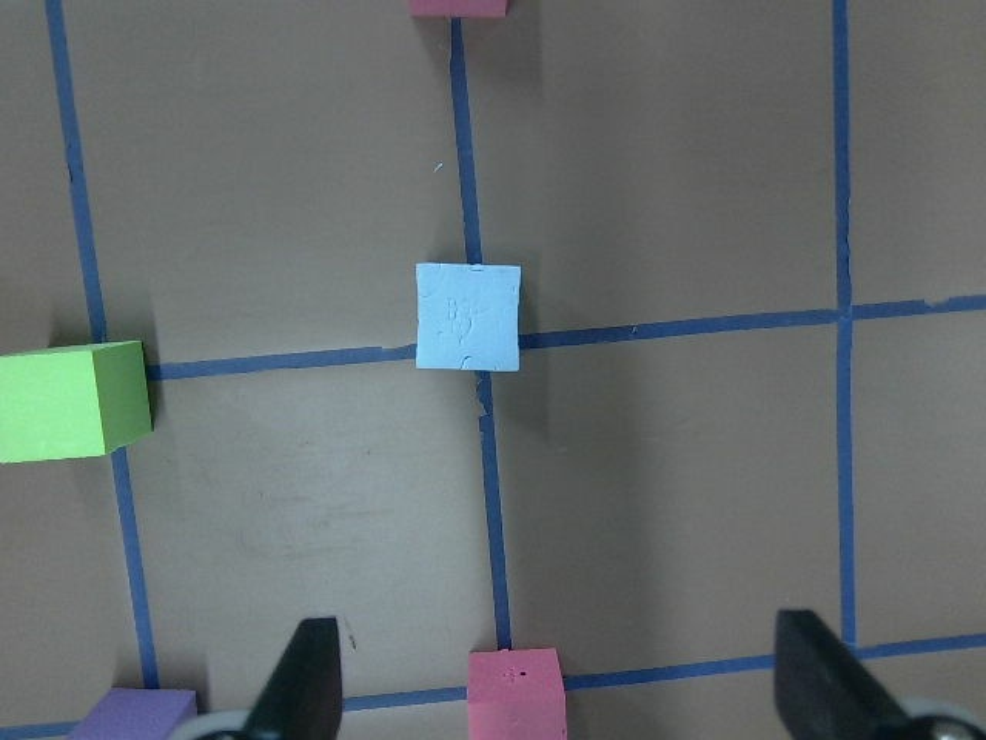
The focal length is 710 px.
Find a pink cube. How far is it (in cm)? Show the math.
Pixel: (516, 696)
Opposite edges: (467, 693), (564, 693)
Size in pixels = 564 - 467 = 97 px
Real size: about 6.0 cm
Depth = focal length * real size / size in pixels = 710 * 6.0 / 97 = 43.9 cm
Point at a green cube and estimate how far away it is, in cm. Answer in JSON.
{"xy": [70, 401], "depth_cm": 40.3}
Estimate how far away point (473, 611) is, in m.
0.488
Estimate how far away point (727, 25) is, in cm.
44.9
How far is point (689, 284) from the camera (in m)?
0.468
